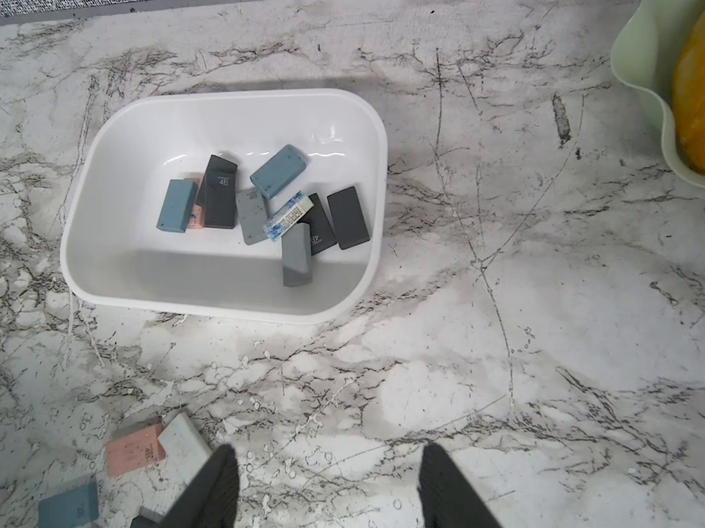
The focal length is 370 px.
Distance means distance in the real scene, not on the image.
A straight line from the spot at 273,514 to the spot at 568,98 would be 38.2 centimetres long.
A straight line from the spot at 541,218 to the spot at 409,378 would be 15.3 centimetres long.
A straight line from the spot at 380,305 to the spot at 12,98 would be 50.4 centimetres long.
Measured from the camera, the spot at 541,218 is 29.8 centimetres away.
The range from the camera to the spot at 273,514 is 26.7 centimetres.
Measured from the camera, the farther of the spot at 12,98 and the spot at 409,378 is the spot at 12,98.
